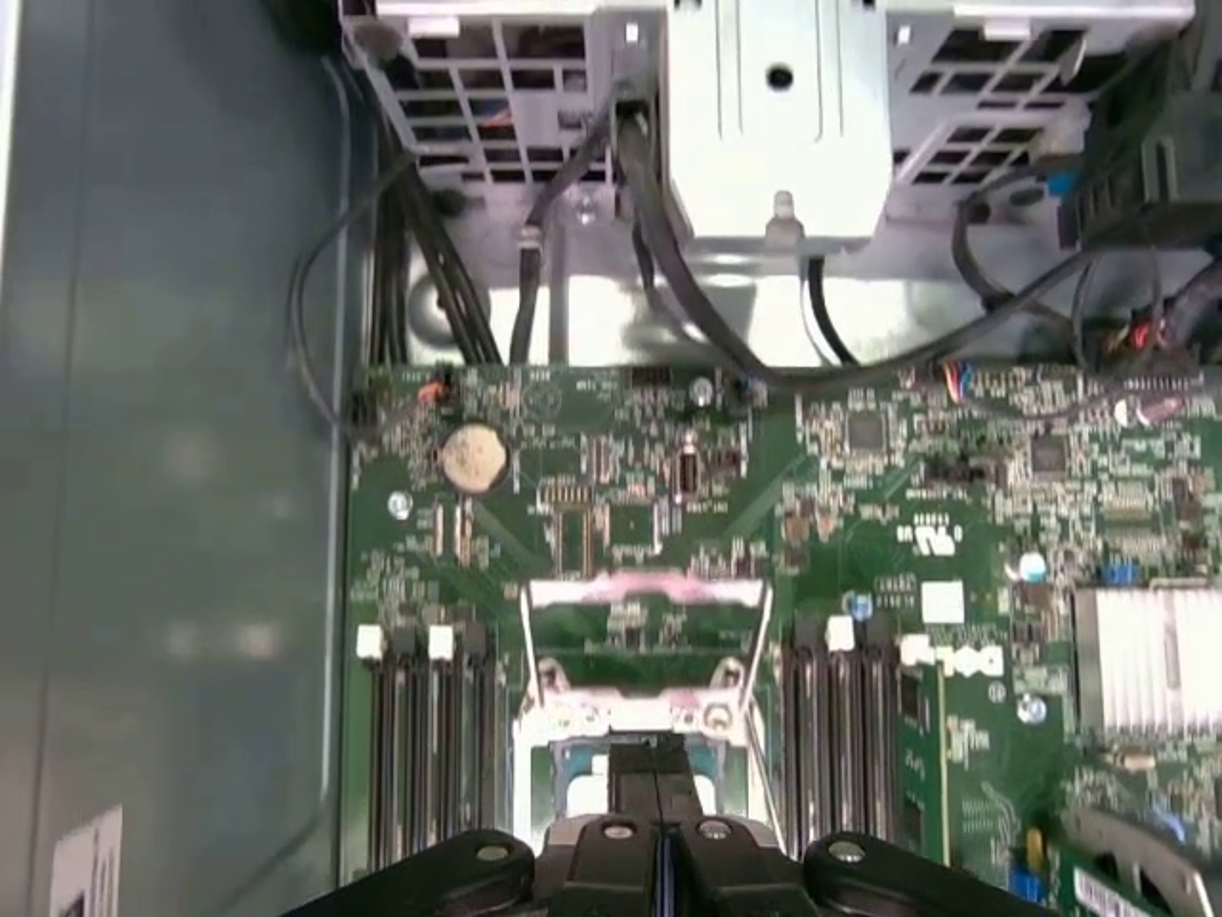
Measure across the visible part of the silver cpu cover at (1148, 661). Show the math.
Real span ≈ 4.2 cm
Opposite edges: (1148, 591), (1148, 734)
Span in the image = 734 - 591 = 143 px
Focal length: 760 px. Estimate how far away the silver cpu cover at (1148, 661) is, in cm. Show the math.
Distance = focal length * real span / span in the image = 760 * 4.2 / 143 = 22.3 cm
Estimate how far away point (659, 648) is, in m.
0.232
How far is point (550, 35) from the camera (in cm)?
17.7
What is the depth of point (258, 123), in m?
0.182
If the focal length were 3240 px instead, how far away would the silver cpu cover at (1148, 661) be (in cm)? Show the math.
Distance = focal length * real span / span in the image = 3240 * 4.2 / 143 = 95.2 cm
